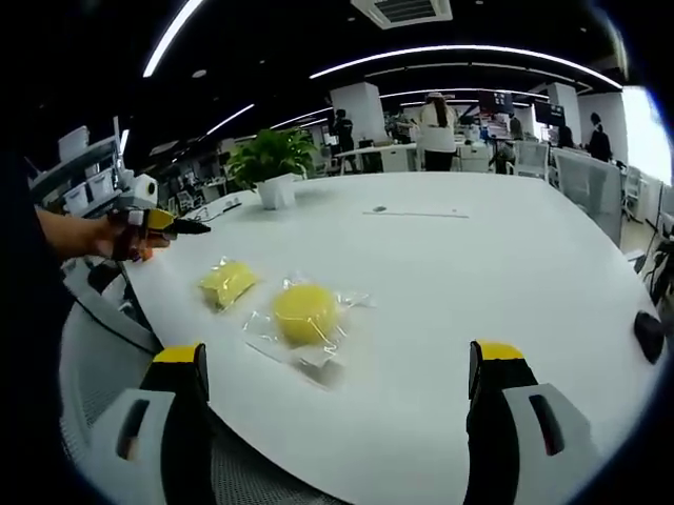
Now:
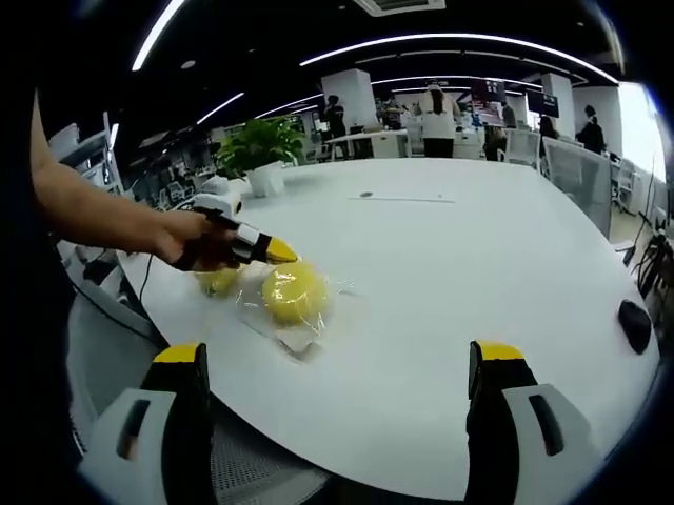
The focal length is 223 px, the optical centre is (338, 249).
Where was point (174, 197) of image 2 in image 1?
[183, 206]
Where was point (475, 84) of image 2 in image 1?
[483, 97]
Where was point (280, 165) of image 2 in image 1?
[291, 178]
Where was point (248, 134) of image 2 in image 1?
[258, 144]
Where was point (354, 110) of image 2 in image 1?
[363, 124]
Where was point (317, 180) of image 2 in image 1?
[328, 194]
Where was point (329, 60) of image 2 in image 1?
[338, 73]
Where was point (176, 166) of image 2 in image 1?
[185, 176]
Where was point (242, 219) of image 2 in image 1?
[253, 231]
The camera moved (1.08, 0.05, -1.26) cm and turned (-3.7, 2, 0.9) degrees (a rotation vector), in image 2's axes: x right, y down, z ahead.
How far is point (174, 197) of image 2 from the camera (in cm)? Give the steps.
In image 1: (183, 206)
Lens distortion: too large to triangulate
Estimated depth ≈ 438.6 cm
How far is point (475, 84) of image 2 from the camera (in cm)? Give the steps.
In image 1: (483, 97)
Lens distortion: too large to triangulate
Estimated depth ≈ 202.1 cm
